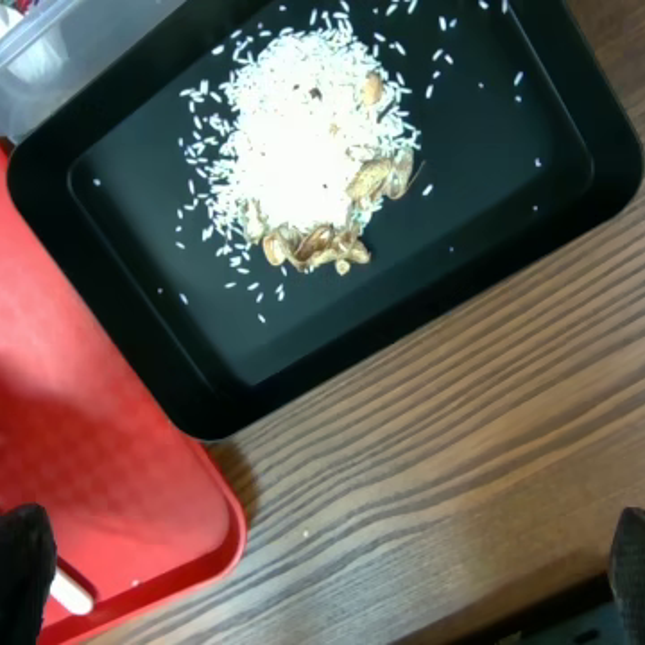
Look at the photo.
The lateral move that lines the hand up with the white fork is 187 millimetres left.
Going by the hand-eye camera, the hand must shift toward the white fork down.
